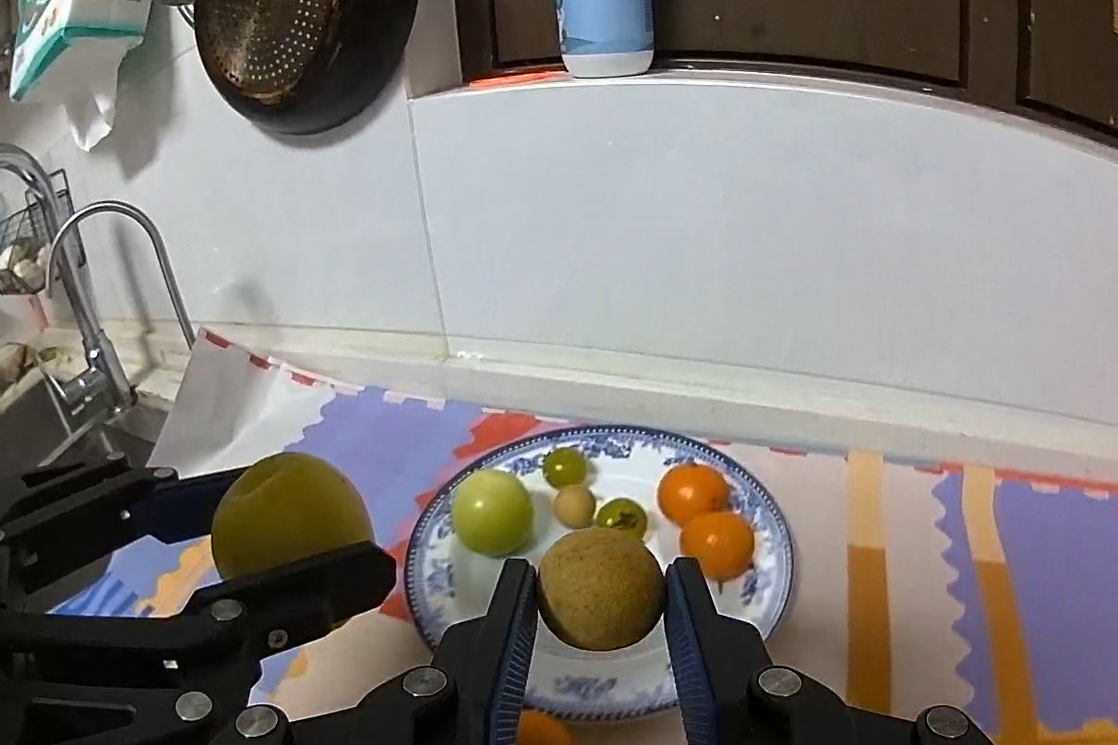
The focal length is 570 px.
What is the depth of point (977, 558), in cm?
29.3
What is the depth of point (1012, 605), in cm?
26.0
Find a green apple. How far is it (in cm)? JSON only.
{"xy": [491, 511], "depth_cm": 30.7}
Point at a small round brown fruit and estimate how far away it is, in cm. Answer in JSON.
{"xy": [601, 592], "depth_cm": 10.9}
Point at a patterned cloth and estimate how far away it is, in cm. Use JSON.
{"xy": [1053, 571], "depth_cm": 27.0}
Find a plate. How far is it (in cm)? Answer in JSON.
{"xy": [763, 579], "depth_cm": 28.8}
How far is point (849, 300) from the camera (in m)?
0.32
